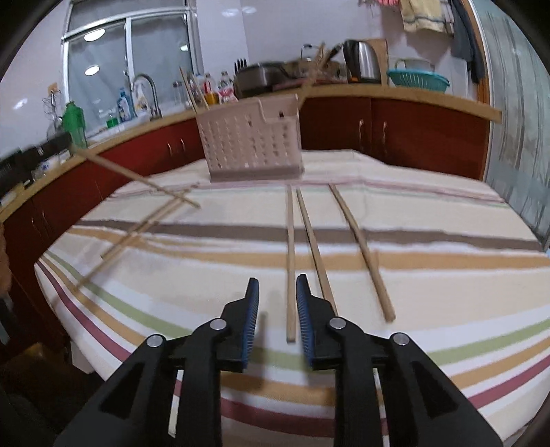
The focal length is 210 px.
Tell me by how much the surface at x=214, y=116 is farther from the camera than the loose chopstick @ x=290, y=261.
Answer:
It's 0.128 m deeper.
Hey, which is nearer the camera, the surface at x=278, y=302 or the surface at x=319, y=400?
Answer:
Pretty sure it's the surface at x=319, y=400.
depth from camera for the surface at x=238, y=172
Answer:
About 0.372 m.
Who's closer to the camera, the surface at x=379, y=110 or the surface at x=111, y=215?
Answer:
The surface at x=111, y=215.
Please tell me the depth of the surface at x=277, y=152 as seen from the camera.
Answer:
Close to 0.335 m.
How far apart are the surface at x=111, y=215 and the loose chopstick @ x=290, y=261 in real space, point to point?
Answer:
I get 0.422 m.
